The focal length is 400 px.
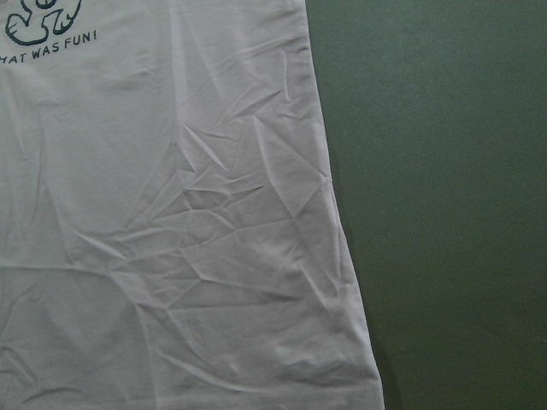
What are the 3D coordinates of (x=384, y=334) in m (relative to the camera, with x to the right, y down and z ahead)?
(0.066, 0.079, 0.238)

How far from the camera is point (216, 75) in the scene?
0.313 m

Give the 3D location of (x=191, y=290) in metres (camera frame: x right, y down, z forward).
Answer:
(-0.057, 0.060, 0.273)

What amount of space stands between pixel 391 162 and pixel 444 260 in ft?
0.232

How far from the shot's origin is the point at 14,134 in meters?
0.346

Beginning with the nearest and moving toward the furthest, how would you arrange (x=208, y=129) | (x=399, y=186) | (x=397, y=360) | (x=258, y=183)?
(x=397, y=360) → (x=399, y=186) → (x=258, y=183) → (x=208, y=129)

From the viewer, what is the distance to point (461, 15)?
0.278m

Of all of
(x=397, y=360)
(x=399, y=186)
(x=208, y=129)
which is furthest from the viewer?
(x=208, y=129)

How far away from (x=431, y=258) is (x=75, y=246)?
25.5 cm

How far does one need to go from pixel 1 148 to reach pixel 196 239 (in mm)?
208

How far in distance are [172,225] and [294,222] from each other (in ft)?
0.298

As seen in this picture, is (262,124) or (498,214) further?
(262,124)

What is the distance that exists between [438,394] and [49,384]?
25.8cm

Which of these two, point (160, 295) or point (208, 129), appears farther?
point (208, 129)

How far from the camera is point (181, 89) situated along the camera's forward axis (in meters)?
0.317

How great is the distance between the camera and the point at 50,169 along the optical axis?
32.7 centimetres

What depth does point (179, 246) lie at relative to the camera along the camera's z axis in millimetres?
283

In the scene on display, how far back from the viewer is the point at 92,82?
34.1 cm

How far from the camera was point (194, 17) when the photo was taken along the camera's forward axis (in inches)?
13.11

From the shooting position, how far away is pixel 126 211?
0.986 feet

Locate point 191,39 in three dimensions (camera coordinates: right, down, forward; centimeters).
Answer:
(-6.9, -13.6, 32.8)

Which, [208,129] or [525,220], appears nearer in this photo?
[525,220]

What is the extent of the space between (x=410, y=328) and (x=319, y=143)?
133mm
